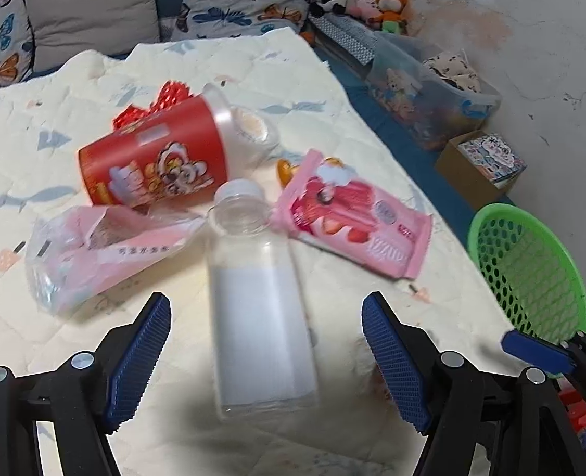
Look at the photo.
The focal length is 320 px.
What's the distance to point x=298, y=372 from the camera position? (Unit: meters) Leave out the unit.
0.195
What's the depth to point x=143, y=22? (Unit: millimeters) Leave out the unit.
1036
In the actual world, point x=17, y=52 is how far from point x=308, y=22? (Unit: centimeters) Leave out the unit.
140.7
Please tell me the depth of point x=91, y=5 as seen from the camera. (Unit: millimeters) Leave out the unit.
871
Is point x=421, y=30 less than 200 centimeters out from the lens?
Yes
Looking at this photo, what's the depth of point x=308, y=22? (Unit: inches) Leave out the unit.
52.3
